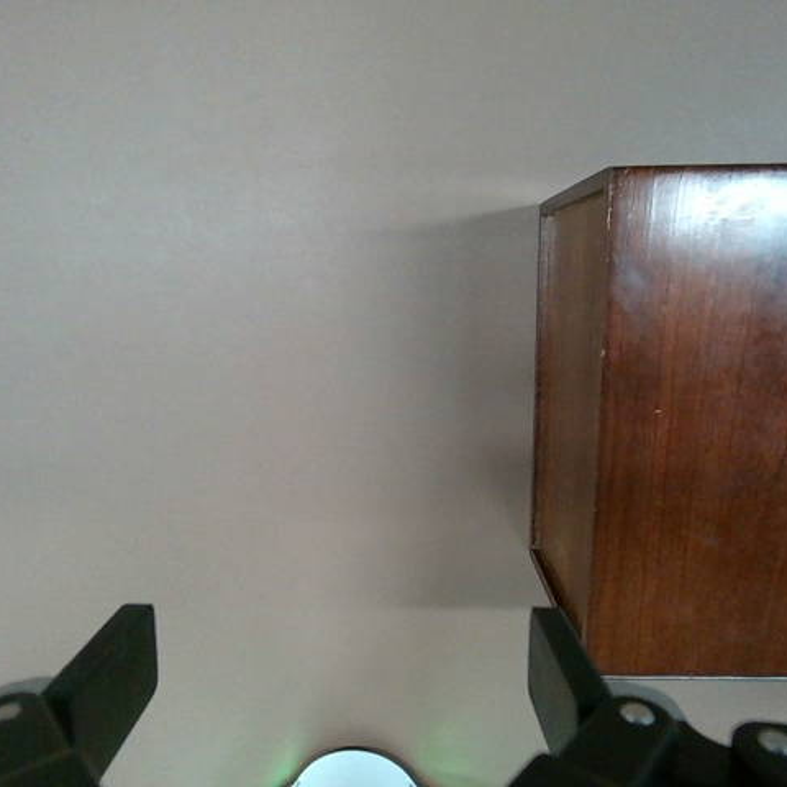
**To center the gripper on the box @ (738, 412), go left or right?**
right

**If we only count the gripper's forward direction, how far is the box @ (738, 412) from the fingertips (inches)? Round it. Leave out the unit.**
10

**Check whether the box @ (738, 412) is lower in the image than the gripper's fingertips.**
no

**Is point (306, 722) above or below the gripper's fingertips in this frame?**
below

